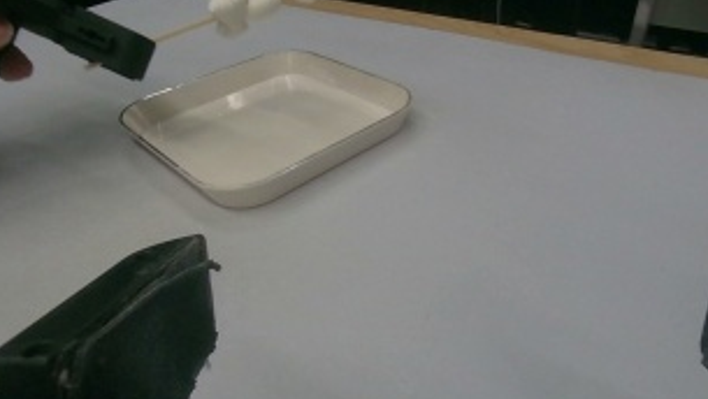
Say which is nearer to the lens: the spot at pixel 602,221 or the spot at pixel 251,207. spot at pixel 602,221
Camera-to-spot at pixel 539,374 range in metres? 0.177
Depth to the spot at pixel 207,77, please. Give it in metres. 0.384
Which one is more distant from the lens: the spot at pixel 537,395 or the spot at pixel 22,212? spot at pixel 22,212
